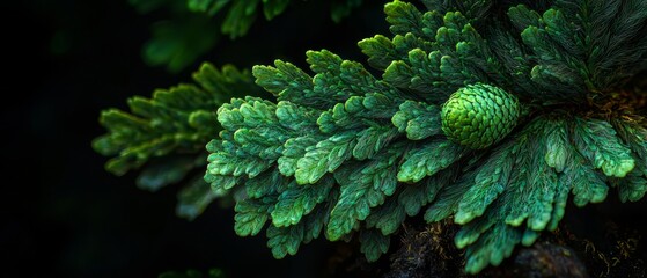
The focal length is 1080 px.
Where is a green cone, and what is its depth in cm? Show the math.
Pixel: (479, 115)
Edges: (442, 124), (520, 107)
Size in the image = √((520 - 442)² + (124 - 107)²) = 80 px
Real size ≈ 2.1 cm
Depth = focal length · real size / size in the image = 1080 · 2.1 / 80 = 28.4 cm
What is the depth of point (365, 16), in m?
0.398
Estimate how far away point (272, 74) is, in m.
0.300
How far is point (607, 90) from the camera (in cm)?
30.8
